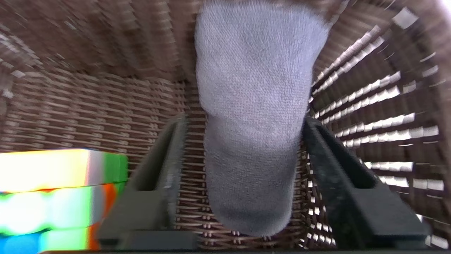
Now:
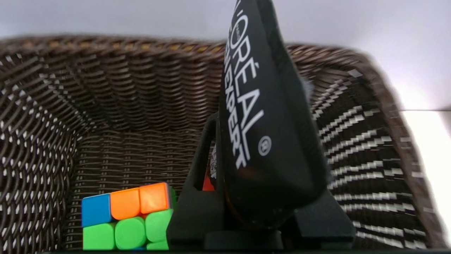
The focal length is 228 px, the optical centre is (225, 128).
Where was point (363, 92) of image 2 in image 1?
[409, 52]
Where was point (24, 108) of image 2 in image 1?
out of view
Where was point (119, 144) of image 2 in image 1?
[69, 88]
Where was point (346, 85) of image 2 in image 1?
[384, 39]
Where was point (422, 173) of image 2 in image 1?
out of view
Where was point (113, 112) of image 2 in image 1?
[57, 44]
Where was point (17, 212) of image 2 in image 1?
out of view
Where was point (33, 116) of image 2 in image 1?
out of view
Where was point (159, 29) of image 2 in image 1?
out of view
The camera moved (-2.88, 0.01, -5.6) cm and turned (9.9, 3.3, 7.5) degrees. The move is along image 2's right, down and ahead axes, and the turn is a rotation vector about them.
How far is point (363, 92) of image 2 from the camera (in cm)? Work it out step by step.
Same point in image 1: (409, 52)
Lens distortion: small
With the camera's turn undone = (409, 52) rotated by (-9.9, -3.3, -7.5) degrees = (372, 76)
Parallax in y = 76 − 92 = -16 px
Pixels from centre = 76 − 128 = -52 px
Depth = (focal length × move down − pixels from centre × move ahead) / parallax = (228 × 0.01 − (-52) × (-5.6)) / (-16) = (2.28 − 291.2) / (-16) = -288.92 / (-16) = 18.1 cm
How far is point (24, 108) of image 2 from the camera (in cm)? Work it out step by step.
Same point in image 1: out of view, so can't triangulate
Depth ≈ 17.6 cm
